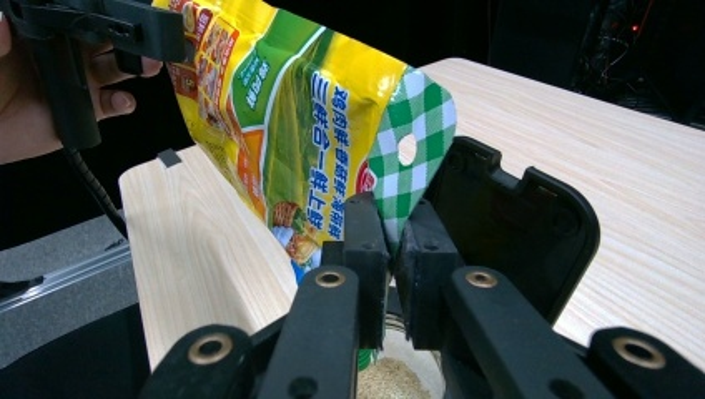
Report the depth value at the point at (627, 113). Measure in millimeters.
Roughly 463 millimeters.
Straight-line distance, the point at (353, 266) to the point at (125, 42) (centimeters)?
Roughly 17.3 centimeters.
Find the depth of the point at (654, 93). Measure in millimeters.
Roughly 1584 millimeters.
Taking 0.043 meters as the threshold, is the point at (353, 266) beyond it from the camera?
Yes.
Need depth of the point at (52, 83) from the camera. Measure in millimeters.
Roughly 216 millimeters.
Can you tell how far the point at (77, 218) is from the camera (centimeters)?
Roughly 123.0 centimeters.
